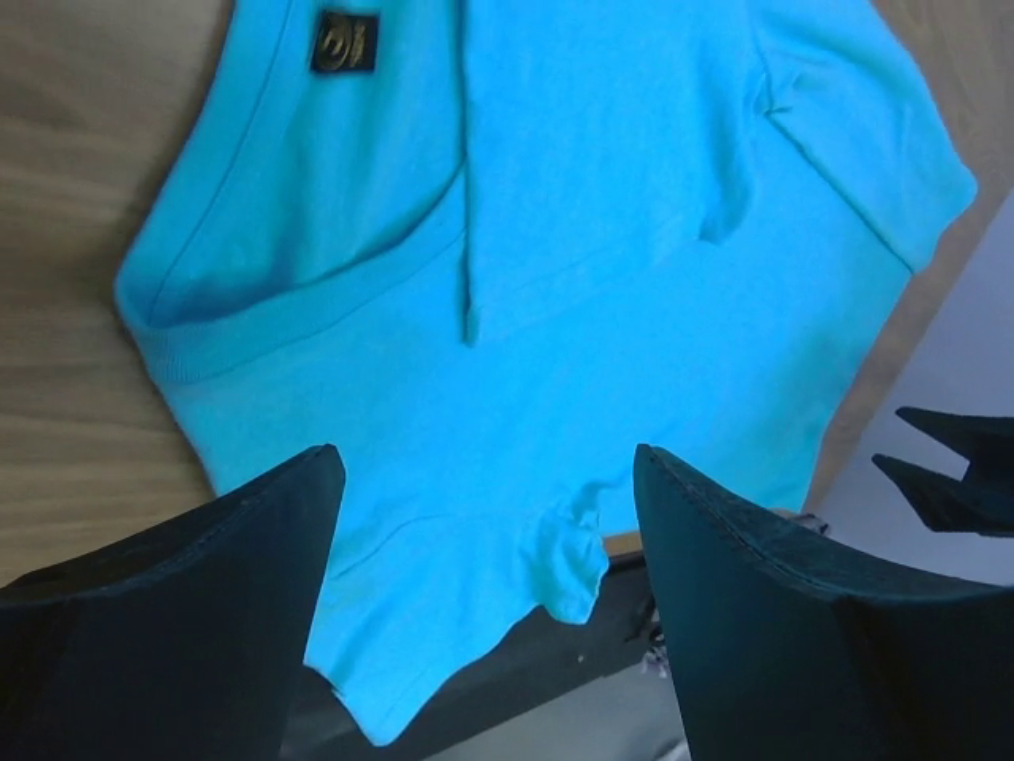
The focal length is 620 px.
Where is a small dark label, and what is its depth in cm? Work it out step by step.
Location: (346, 38)
Edges: (315, 40), (376, 48)
Span in the image = √((376 − 315)² + (48 − 40)²) = 62 px
Real span ≈ 1.6 cm
Distance from the camera = focal length × real span / span in the image = 620 × 1.6 / 62 = 16.0 cm
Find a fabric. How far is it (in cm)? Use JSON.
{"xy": [438, 281], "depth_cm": 22.8}
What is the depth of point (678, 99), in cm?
26.0
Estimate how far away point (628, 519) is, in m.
0.424
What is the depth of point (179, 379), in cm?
17.6
